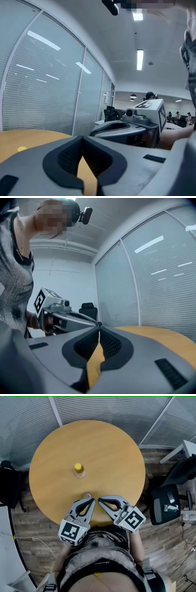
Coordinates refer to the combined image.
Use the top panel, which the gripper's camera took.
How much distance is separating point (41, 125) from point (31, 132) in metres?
0.198

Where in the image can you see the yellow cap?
(22, 149)

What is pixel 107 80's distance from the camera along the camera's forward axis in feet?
9.112

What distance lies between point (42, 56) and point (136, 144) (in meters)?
1.073

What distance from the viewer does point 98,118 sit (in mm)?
2227

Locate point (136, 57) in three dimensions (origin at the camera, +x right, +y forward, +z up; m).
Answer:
(1.801, 2.815, 1.789)

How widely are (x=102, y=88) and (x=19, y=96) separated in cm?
220.4

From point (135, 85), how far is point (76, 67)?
3.575 metres

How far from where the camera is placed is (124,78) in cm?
400.0

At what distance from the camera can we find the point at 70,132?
1120 millimetres

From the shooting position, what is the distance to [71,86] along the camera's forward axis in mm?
1096

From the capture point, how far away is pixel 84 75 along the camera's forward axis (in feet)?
4.586

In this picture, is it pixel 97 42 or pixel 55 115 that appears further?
pixel 97 42

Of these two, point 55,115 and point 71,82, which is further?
point 71,82

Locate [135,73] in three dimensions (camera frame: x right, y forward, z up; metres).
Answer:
(2.187, 3.762, 1.402)

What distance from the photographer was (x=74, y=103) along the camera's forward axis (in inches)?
47.15

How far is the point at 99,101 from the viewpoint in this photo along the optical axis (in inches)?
87.21

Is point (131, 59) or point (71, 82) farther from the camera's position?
point (131, 59)
